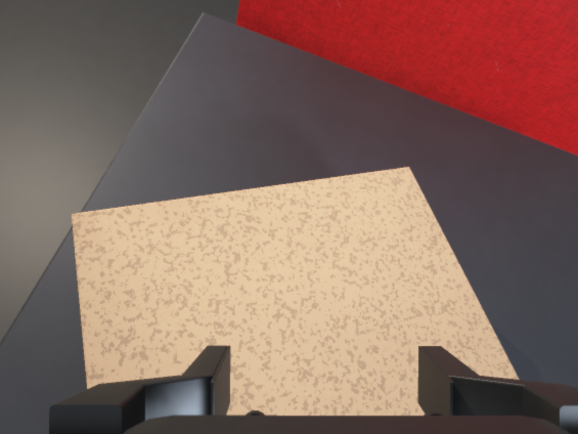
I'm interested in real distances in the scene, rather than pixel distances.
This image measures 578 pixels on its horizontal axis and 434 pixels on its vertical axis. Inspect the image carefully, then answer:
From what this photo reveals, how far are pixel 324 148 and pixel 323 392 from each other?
218mm

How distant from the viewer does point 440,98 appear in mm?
686

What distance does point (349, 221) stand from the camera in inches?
9.39

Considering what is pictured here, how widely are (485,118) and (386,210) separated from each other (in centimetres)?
56.0

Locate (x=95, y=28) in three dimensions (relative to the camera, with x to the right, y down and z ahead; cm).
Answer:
(-70.5, -68.9, 145.0)

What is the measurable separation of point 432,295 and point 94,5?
5.686 feet

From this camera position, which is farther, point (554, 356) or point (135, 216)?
point (554, 356)

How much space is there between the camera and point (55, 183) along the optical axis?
1.136 meters

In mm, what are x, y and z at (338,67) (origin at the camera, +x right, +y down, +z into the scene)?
(51, -156, 411)

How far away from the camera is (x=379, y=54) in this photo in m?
0.642

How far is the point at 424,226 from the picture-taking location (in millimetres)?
251

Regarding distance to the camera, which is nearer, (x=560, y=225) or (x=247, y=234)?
(x=247, y=234)

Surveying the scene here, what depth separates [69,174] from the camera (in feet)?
3.802

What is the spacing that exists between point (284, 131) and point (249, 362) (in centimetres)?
21.8

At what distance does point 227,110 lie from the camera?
346 mm

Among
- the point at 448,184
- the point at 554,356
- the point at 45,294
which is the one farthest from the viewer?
the point at 448,184

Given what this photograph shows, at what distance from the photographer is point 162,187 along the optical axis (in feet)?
0.968

